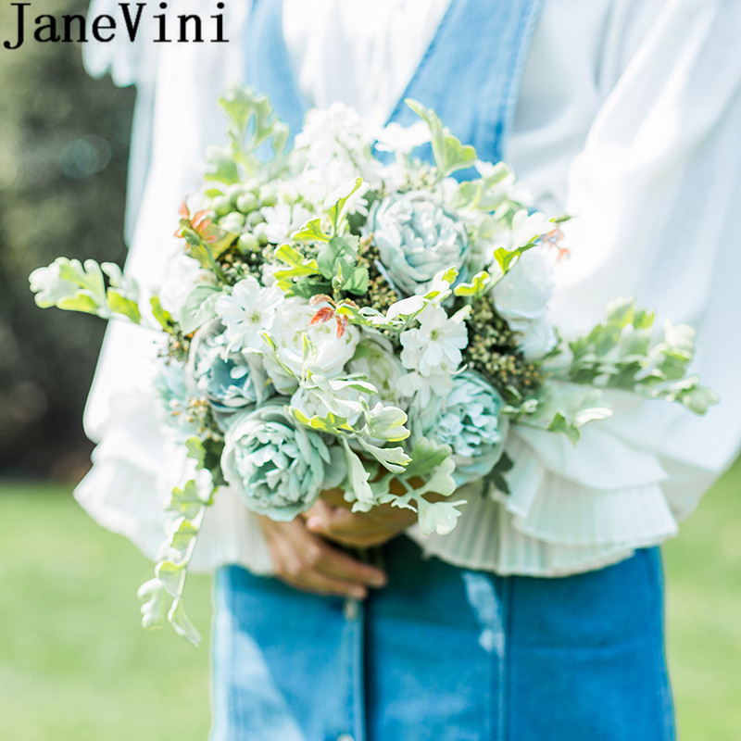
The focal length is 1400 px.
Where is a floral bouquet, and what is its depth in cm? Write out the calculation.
Pixel: (358, 328)
Endpoints: (39, 305), (687, 328)
Size in pixels = sqrt((687 - 39)^2 + (328 - 305)^2) = 648 px
Physical size ≈ 42.3 cm
Distance from the camera = focal length * physical size / size in pixels = 1400 * 42.3 / 648 = 91.4 cm
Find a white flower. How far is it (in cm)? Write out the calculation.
Pixel: (294, 345)
Endpoints: (263, 351), (359, 335)
Size in pixels = sqrt((359 - 263)^2 + (351 - 335)^2) = 97 px
Physical size ≈ 6.1 cm
Distance from the camera = focal length * physical size / size in pixels = 1400 * 6.1 / 97 = 88.0 cm
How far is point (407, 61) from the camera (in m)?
1.069
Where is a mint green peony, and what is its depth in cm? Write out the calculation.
Pixel: (278, 462)
Endpoints: (228, 429), (321, 490)
Size in pixels = sqrt((321 - 228)^2 + (490 - 429)^2) = 111 px
Physical size ≈ 7.0 cm
Distance from the camera = focal length * physical size / size in pixels = 1400 * 7.0 / 111 = 88.3 cm
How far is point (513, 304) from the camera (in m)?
0.918
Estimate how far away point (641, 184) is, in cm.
98.0
